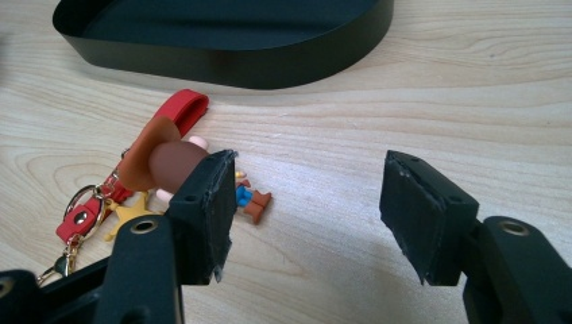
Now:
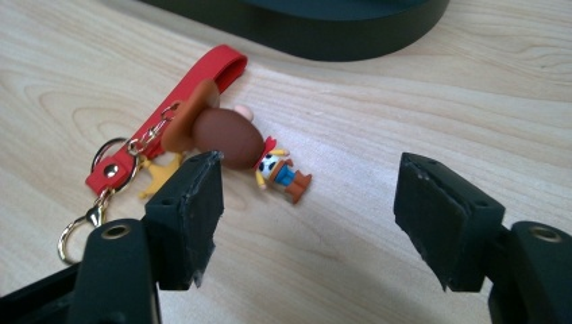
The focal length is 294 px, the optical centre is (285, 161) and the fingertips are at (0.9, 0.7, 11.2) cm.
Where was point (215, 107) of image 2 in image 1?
[171, 141]
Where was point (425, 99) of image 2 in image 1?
[380, 104]
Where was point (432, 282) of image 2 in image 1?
[407, 287]
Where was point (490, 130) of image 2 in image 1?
[449, 121]
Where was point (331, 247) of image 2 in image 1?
[295, 264]
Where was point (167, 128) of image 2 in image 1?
[122, 165]
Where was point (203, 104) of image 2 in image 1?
[157, 138]
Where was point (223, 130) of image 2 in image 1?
[178, 160]
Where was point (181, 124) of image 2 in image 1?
[135, 160]
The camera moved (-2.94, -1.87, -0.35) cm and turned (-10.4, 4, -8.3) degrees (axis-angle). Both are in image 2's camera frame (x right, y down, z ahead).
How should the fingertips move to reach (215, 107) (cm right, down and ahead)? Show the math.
Match in image 1: (171, 141)
Lens distortion: small
With the camera's turn undone = (171, 141) rotated by (10.4, -4, 8.3) degrees = (151, 66)
Parallax in x = 151 - 215 = -64 px
Pixels from centre = 151 - 285 = -134 px
Depth = (focal length * move right - pixels from centre * move ahead) / parallax = (294 * (-2.94) - (-134) * (-0.35)) / (-64) = (-864.36 - 46.9) / (-64) = -911.26 / (-64) = 14.2 cm
Right of the camera = (x - centre x) * depth / focal length = (215 - 285) * 14.2 / 294 = -3.4 cm
Down from the camera = (y - centre y) * depth / focal length = (107 - 161) * 14.2 / 294 = -2.6 cm
From the fingertips = (right, down, depth) - fingertips = (-3.4, -2.6, 14.2) - (0.9, 0.7, 11.2) = (-4.3, -3.3, 3.0) cm
Between the fingers? no
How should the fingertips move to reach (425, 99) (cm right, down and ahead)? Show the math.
Match in image 1: (380, 104)
Lens distortion: small
With the camera's turn undone = (380, 104) rotated by (10.4, -4, 8.3) degrees = (373, 62)
Parallax in x = 373 - 425 = -52 px
Pixels from centre = 373 - 285 = 88 px
Depth = (focal length * move right - pixels from centre * move ahead) / parallax = (294 * (-2.94) - 88 * (-0.35)) / (-52) = (-864.36 - (-30.8)) / (-52) = -833.56 / (-52) = 16.0 cm
Right of the camera = (x - centre x) * depth / focal length = (425 - 285) * 16.0 / 294 = 7.6 cm
Down from the camera = (y - centre y) * depth / focal length = (99 - 161) * 16.0 / 294 = -3.4 cm
From the fingertips = (right, down, depth) - fingertips = (7.6, -3.4, 16.0) - (0.9, 0.7, 11.2) = (6.7, -4.1, 4.8) cm
Between the fingers? no
